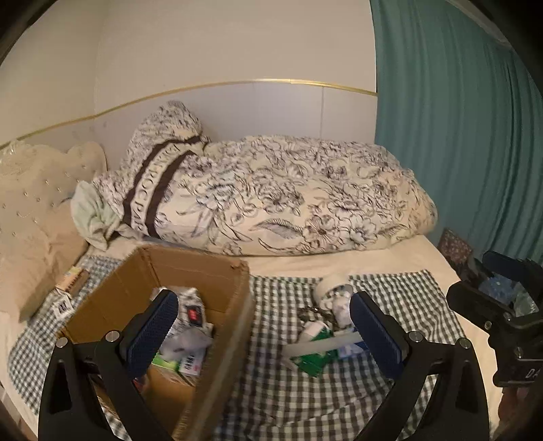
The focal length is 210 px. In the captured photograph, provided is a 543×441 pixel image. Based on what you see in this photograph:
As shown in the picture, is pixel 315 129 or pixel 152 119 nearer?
pixel 152 119

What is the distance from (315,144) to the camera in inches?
29.01

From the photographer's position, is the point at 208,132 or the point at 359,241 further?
the point at 208,132

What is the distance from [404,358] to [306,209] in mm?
510

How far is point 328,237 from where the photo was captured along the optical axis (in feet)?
1.75

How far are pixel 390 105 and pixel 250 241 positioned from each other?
119.9 cm

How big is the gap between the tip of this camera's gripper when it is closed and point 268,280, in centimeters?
36.8

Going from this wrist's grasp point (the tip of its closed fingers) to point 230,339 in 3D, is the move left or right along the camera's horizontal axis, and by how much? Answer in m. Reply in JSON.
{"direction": "left", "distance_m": 0.040}

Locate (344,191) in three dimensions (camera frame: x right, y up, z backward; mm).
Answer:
(255, 131, -613)

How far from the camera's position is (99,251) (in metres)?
0.56

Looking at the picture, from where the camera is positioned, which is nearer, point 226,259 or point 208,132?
point 226,259

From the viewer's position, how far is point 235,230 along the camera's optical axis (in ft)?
1.72

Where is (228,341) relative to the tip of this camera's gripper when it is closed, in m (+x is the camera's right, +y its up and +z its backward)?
(-0.041, -0.095, -0.092)

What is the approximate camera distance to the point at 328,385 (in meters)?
0.26

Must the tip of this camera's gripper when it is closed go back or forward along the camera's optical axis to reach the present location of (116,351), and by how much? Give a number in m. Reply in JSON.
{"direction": "back", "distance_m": 0.075}

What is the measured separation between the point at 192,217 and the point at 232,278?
0.812 ft

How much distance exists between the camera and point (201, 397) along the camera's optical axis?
151 mm

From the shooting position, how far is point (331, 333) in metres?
0.33

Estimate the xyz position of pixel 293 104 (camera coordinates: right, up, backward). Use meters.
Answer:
(0.169, 0.716, -1.008)

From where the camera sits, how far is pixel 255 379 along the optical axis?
11.07 inches

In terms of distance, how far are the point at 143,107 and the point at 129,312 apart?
1.39 metres

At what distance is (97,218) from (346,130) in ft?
4.22

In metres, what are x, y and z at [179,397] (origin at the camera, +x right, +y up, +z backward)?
(-0.132, -0.260, -0.234)

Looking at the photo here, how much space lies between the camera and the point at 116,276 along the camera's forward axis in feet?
0.96

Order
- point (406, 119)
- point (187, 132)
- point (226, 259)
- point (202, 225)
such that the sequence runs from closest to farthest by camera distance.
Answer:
point (226, 259), point (202, 225), point (187, 132), point (406, 119)

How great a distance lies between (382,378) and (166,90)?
162.8cm

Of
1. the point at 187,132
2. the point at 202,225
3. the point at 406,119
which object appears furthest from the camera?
the point at 406,119
